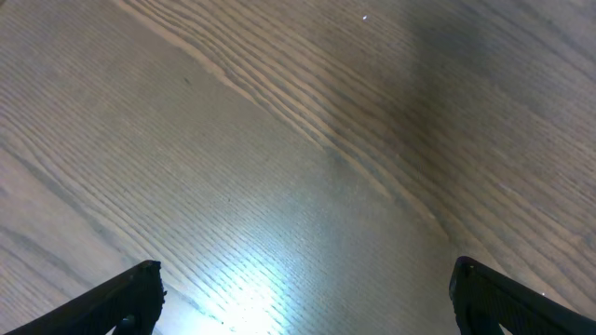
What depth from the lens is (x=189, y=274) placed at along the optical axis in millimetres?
284

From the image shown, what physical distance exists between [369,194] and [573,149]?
18.9cm

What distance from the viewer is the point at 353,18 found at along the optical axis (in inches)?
11.43

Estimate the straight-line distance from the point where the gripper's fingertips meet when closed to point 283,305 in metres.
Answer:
0.205

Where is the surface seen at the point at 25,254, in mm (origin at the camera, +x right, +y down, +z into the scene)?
(-270, 85, 295)

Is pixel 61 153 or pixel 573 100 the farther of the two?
pixel 61 153

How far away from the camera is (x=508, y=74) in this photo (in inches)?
10.97

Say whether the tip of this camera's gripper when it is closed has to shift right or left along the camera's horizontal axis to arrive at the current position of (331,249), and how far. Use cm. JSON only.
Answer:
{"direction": "right", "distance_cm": 3.0}

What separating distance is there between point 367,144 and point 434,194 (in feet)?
0.250

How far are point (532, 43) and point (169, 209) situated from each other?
376mm

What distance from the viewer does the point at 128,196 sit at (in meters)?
0.292

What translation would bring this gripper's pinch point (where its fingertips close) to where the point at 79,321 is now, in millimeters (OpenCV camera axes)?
(-45, -1, -32)

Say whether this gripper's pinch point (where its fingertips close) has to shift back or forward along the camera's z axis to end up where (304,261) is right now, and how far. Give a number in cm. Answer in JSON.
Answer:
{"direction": "forward", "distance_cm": 18.3}

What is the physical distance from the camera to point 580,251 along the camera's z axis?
0.266 m

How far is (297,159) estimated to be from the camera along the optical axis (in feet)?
0.934

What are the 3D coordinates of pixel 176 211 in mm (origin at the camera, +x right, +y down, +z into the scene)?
(-118, 42, 288)

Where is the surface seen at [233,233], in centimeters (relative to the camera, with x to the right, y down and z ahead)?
(-6.2, 6.1, 28.4)

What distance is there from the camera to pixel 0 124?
0.997ft

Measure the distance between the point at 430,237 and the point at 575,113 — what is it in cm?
17.5

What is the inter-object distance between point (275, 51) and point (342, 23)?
0.230 feet

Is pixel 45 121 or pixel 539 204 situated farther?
pixel 45 121

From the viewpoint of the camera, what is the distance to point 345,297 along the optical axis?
27.4 centimetres

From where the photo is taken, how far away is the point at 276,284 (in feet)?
0.915

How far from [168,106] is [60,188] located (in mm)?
135

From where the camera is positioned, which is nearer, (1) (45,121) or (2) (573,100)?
(2) (573,100)
